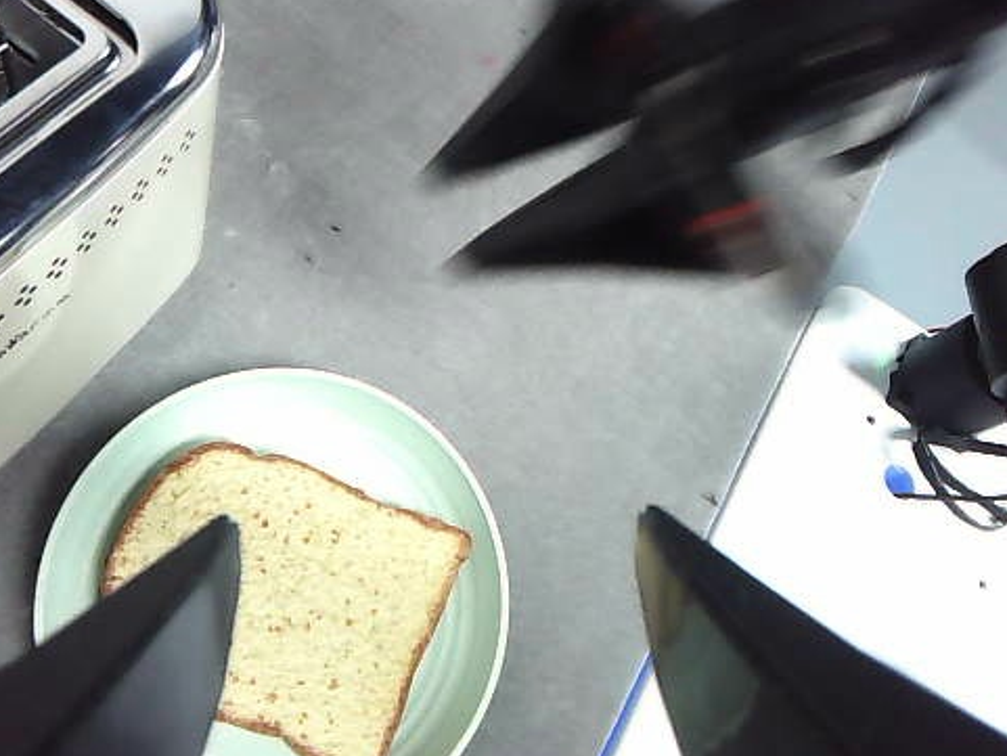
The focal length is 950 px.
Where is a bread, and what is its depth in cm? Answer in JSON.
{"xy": [348, 574], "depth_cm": 42.7}
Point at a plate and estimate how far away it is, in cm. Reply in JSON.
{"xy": [329, 421], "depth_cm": 47.0}
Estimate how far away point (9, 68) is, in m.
0.344
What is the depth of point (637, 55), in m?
0.265
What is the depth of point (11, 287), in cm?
29.5
